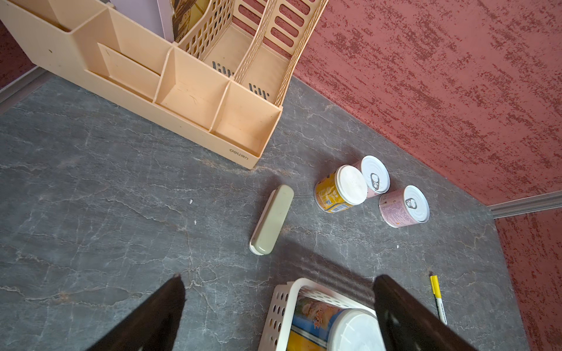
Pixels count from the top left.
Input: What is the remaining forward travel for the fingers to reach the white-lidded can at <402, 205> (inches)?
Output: 10.6
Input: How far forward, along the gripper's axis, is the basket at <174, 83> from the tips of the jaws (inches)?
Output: 10.6
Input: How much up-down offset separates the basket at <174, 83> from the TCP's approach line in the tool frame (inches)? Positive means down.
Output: -2.7
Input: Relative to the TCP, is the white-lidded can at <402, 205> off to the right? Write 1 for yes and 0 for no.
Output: 1
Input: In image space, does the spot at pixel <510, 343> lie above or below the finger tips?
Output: below
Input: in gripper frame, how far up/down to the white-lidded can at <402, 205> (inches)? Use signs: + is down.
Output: 5.8
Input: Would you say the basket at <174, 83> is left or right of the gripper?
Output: left
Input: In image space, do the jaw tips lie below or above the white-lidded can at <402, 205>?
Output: below
